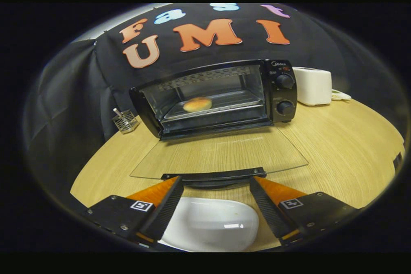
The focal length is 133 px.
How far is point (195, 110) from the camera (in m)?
0.322
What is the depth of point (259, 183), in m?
0.122
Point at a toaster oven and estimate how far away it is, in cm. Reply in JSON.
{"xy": [216, 97], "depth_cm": 39.8}
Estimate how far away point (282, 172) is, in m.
0.196
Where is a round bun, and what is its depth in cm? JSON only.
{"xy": [197, 104], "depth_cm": 32.9}
